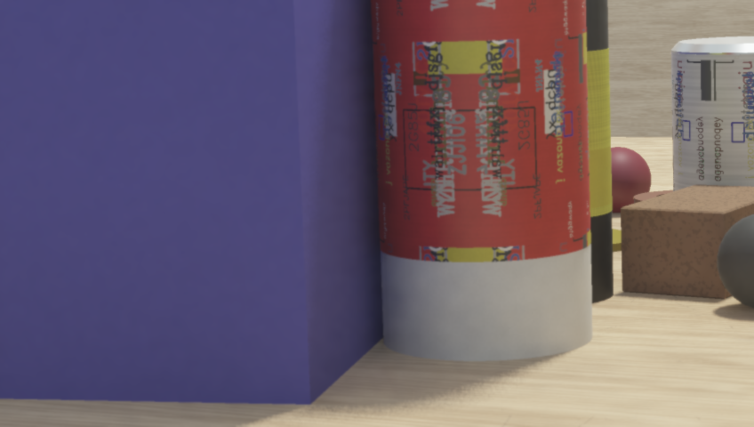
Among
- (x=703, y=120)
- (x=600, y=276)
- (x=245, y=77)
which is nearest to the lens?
(x=245, y=77)

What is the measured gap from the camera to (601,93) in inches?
35.01

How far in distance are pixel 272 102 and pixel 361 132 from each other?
0.10 m

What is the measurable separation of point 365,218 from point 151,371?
0.402ft

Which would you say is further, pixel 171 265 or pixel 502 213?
pixel 502 213

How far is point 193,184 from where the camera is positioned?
71.8 cm

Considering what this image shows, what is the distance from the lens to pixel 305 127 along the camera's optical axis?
0.71 meters

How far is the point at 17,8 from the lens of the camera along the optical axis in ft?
2.38

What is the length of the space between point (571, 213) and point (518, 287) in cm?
3.8

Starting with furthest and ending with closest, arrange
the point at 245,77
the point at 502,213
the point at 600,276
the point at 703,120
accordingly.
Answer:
the point at 703,120, the point at 600,276, the point at 502,213, the point at 245,77

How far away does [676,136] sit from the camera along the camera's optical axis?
1009 millimetres

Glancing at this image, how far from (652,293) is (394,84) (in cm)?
19.6

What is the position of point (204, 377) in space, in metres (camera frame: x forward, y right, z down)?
(0.728, -0.064, 0.061)

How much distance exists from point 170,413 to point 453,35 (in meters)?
0.18

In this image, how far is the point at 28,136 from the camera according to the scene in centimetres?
73.0

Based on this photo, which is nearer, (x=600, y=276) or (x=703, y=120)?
(x=600, y=276)

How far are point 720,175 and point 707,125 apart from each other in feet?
0.09

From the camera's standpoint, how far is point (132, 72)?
717 mm

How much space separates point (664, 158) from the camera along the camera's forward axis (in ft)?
4.75

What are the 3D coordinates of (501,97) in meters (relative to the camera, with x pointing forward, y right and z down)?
(0.769, 0.049, -0.046)

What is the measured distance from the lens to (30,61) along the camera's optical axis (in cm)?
72.6

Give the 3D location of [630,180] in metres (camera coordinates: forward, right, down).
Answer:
(1.157, 0.150, -0.020)
